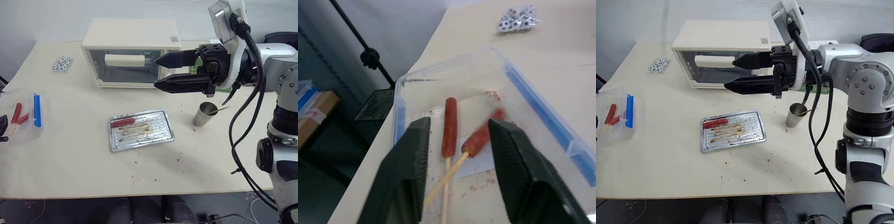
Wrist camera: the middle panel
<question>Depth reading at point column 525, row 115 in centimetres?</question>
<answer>22.2 cm.</answer>
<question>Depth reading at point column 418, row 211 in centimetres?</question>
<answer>7.2 cm.</answer>
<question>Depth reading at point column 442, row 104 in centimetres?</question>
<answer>28.9 cm.</answer>
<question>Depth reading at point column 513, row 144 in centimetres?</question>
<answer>7.0 cm.</answer>
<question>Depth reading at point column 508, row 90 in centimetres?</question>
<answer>26.4 cm.</answer>
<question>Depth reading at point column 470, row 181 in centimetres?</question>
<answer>18.6 cm.</answer>
